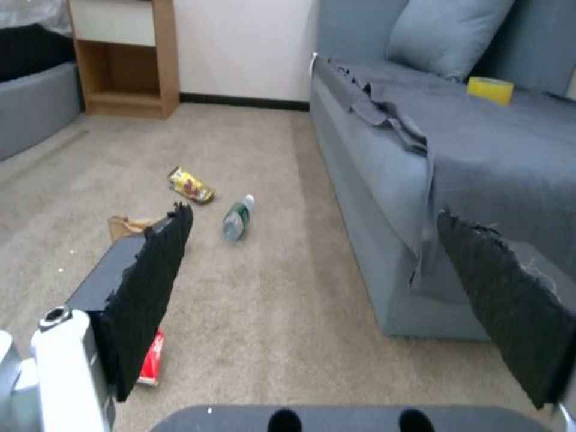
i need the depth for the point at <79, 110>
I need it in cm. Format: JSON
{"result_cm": 145.8}
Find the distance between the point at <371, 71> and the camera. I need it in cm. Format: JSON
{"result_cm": 103.4}
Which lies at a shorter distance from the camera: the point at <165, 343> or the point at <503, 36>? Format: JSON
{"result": "point at <165, 343>"}
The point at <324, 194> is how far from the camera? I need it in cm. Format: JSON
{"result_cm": 108.2}
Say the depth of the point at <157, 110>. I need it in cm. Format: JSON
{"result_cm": 154.6}
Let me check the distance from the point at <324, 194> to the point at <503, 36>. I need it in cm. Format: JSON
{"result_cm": 82.1}
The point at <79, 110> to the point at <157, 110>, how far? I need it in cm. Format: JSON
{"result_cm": 36.7}
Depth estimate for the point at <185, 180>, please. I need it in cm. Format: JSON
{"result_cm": 101.8}
